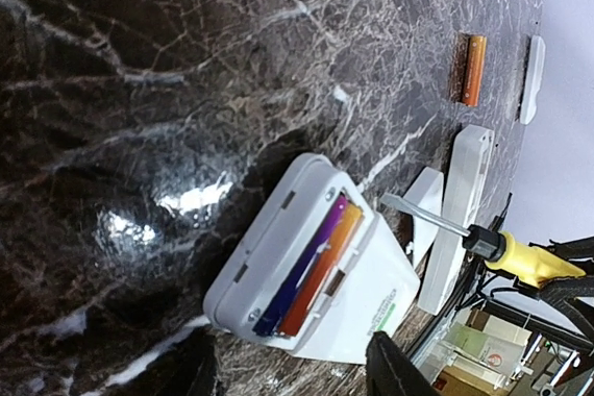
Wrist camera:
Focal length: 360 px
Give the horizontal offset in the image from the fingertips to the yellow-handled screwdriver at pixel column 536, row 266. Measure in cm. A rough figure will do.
12 centimeters to the right
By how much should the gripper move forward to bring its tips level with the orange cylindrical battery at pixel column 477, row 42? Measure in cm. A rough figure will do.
about 13 centimeters
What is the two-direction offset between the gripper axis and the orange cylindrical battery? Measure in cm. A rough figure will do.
11 centimeters to the right / 8 centimeters up
